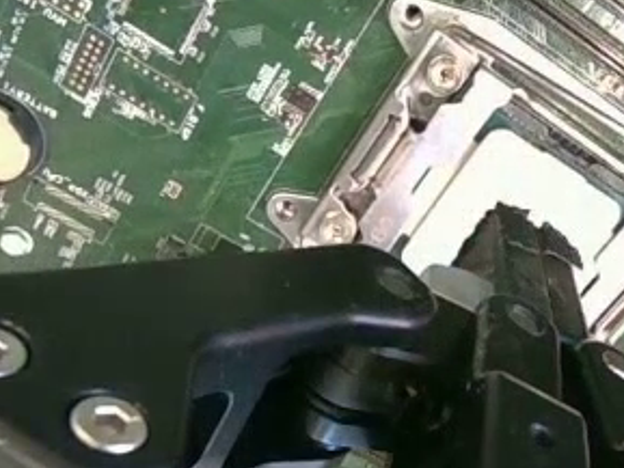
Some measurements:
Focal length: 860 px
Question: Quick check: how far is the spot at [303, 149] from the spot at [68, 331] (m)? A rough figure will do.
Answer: 0.13 m.

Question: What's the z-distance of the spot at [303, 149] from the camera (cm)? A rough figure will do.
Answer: 21 cm.

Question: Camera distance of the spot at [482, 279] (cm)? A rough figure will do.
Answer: 13 cm.

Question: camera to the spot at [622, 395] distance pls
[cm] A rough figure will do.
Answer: 11 cm.

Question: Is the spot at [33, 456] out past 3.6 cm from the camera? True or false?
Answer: True.

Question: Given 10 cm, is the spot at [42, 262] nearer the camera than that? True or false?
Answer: False.

